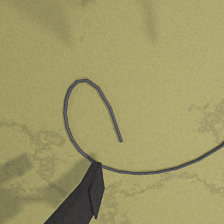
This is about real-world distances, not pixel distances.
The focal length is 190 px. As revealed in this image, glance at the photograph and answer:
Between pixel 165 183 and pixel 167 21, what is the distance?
0.687 ft

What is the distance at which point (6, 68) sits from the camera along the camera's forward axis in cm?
25.2

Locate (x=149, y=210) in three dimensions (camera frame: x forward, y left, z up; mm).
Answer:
(282, -56, -146)

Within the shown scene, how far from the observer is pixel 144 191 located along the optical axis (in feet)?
0.896

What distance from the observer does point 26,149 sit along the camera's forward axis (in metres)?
0.281

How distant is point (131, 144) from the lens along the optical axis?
0.255 meters

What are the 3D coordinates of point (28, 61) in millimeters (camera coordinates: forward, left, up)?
(245, 94, 58)

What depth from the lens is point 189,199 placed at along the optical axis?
0.873ft

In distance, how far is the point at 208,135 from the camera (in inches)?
9.21

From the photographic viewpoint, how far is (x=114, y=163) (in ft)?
0.877

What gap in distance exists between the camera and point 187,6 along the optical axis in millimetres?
197

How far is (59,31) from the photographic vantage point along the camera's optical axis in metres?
0.229

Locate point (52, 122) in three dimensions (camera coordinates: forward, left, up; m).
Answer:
(0.264, 0.073, -0.014)
